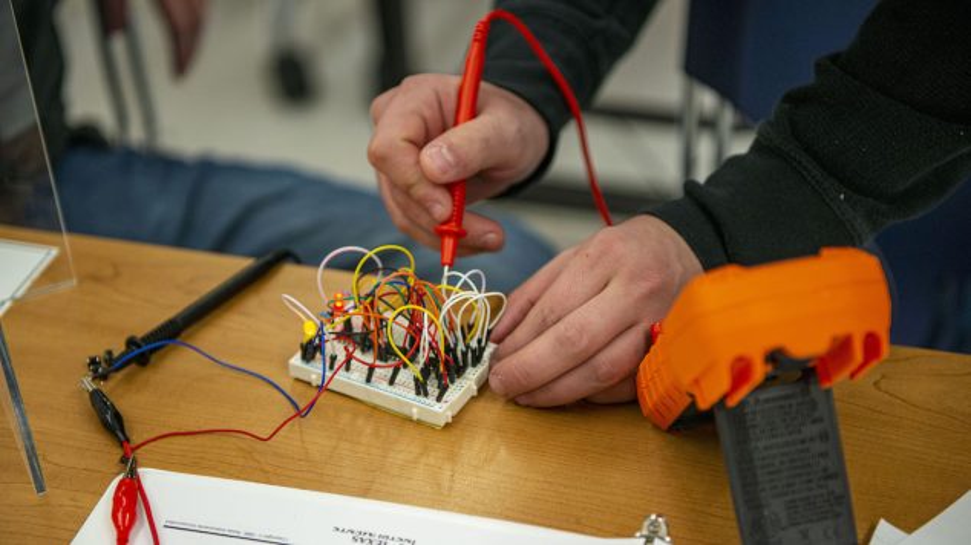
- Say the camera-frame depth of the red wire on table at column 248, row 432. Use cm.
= 73.1
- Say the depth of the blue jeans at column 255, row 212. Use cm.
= 105.7
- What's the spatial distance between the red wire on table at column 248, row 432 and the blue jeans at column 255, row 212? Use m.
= 0.355
